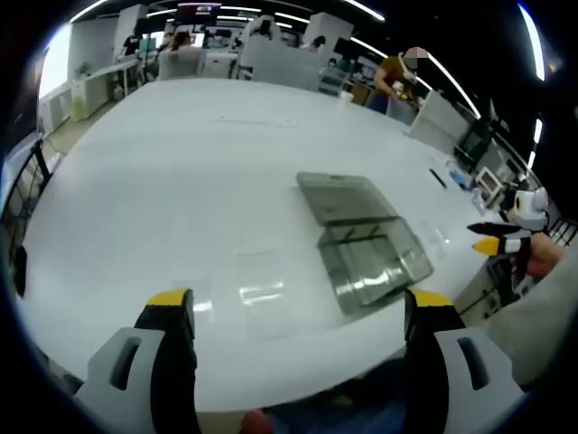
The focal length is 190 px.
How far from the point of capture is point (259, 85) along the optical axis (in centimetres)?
83.1

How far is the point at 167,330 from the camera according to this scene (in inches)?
2.22

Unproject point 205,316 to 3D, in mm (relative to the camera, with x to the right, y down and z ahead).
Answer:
(-99, 114, 167)

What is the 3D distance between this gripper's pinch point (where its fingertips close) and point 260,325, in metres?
0.100

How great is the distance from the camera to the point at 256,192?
12.29 inches

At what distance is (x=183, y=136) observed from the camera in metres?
0.370

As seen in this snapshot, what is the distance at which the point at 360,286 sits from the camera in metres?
0.245

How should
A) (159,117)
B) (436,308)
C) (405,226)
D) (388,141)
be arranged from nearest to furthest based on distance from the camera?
(436,308)
(405,226)
(159,117)
(388,141)

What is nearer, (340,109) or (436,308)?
(436,308)

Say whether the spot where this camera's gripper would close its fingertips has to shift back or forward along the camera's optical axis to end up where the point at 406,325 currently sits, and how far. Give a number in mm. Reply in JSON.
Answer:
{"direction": "back", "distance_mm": 47}

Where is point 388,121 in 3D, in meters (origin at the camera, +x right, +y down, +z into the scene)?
(0.622, -0.601, 1.101)

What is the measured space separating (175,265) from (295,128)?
473 mm

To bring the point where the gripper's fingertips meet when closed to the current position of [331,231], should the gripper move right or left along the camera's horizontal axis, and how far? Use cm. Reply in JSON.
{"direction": "right", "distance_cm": 4.8}

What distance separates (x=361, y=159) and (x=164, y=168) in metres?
0.484

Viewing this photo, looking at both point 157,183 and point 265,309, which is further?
point 157,183

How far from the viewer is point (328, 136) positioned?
1.797 ft

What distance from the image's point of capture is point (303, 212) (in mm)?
311

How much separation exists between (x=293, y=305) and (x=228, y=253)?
0.102m

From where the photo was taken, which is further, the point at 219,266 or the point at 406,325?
the point at 219,266

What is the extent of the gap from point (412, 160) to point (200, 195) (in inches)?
30.42

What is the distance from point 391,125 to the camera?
103.7 centimetres

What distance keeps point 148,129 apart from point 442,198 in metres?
0.949

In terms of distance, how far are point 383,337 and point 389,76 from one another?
1849 mm

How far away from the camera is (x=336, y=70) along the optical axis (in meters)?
2.351

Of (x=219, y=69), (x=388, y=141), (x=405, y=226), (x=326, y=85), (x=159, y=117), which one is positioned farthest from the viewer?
(x=326, y=85)

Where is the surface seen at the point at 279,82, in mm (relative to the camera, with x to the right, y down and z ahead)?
(-115, -825, 1046)

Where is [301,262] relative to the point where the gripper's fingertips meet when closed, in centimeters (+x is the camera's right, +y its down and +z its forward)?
(0.8, 1.9, 12.4)
